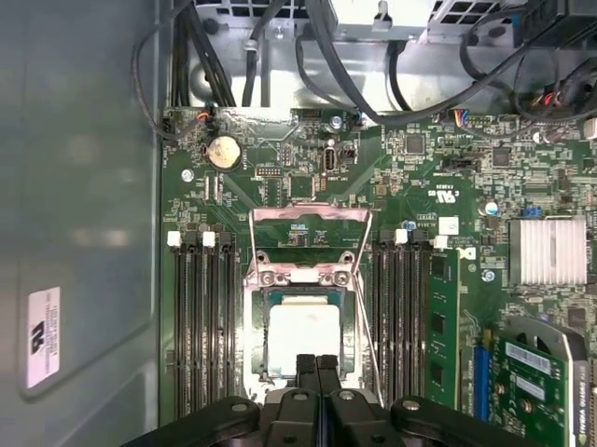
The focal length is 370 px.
Operator: How far is the spot at (387, 419) from me, looking through this camera? Give it in centimetres.
Robot: 9.5 cm
Operator: I'm wondering how far the green motherboard seen at (401, 187) is from the spot at (20, 33). Give it in centimetres.
Robot: 20.2 cm
Operator: Using depth, how far is the finned silver heatsink seen at (548, 250) from the spot at (156, 425)? Give it in centimetres.
Robot: 27.2 cm
Operator: please estimate depth for the round silver coin battery seen at (224, 151)
Give it in centimetres.
Robot: 23.0 cm
Operator: If you measured from the camera, how much farther would the green motherboard seen at (401, 187) be than the spot at (20, 33)? Give it in centimetres.
Robot: 13.4 cm
